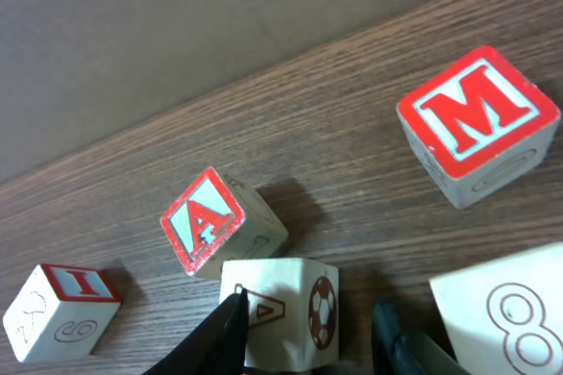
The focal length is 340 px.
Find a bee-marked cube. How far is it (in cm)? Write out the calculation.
Position in the image: (67, 302)
Edges: (20, 290), (96, 340)
Span in the image = √((96 - 20)² + (340 - 290)²) = 91 px
Real span ≈ 4.1 cm
Depth = focal length · real span / span in the image = 340 · 4.1 / 91 = 15.3 cm
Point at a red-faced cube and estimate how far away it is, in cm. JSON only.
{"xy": [479, 118], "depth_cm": 8.8}
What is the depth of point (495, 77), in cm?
8.9
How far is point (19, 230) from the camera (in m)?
0.229
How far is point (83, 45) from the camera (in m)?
0.153
